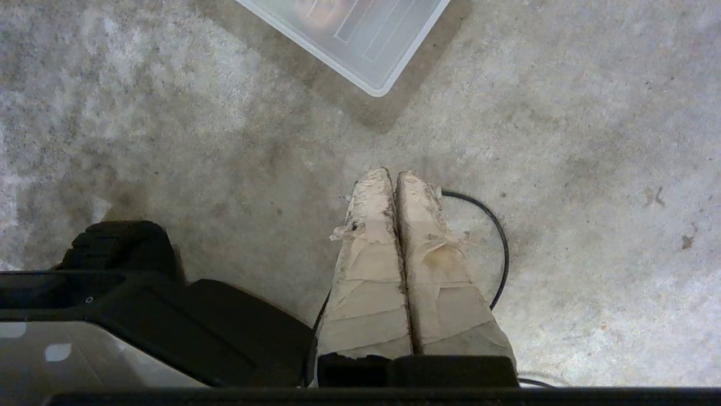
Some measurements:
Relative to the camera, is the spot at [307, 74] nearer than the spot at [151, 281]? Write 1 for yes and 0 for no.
0
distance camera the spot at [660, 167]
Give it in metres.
0.448m.
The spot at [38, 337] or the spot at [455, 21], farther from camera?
The spot at [455, 21].
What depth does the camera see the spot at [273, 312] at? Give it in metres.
0.498m.
